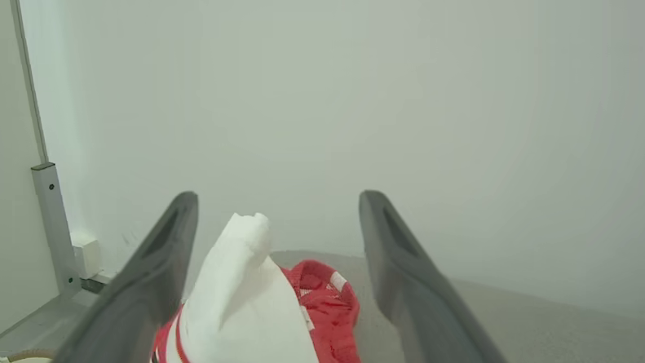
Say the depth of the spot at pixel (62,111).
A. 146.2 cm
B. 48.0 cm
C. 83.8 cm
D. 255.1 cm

C. 83.8 cm

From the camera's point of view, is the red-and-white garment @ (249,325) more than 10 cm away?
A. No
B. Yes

B. Yes

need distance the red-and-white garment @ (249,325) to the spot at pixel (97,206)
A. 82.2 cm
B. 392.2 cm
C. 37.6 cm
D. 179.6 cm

A. 82.2 cm

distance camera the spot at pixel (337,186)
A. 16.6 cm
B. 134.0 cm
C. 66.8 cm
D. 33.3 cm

C. 66.8 cm

